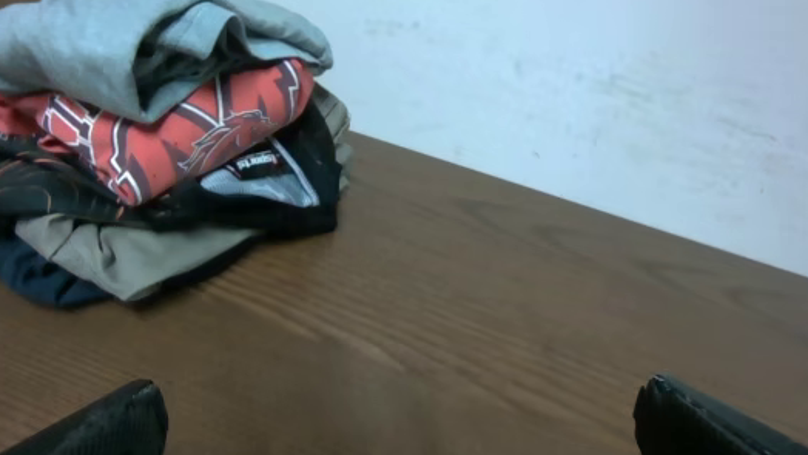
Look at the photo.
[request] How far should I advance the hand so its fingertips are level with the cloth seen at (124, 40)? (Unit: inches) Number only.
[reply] 7.7
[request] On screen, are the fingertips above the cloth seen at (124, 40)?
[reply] no
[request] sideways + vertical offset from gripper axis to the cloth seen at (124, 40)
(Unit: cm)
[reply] 14.2 left, 4.6 up
